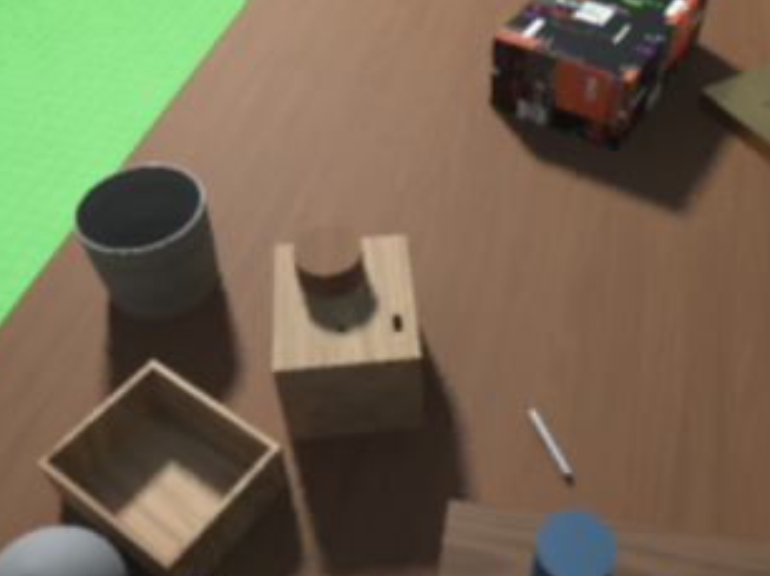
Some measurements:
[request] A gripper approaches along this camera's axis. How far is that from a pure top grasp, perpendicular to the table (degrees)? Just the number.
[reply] 41
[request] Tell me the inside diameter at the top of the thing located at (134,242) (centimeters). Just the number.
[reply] 6.6
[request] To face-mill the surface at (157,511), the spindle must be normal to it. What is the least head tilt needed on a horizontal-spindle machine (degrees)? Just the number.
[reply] 90
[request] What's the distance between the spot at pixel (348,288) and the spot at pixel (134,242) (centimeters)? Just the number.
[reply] 17.3
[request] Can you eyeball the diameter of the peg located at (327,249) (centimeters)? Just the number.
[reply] 3.4
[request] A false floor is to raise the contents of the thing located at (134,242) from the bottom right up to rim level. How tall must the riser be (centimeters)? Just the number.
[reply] 5.5
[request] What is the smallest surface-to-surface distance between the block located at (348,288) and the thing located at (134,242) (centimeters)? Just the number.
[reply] 4.9
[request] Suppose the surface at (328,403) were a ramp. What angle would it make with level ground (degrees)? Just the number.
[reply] 90
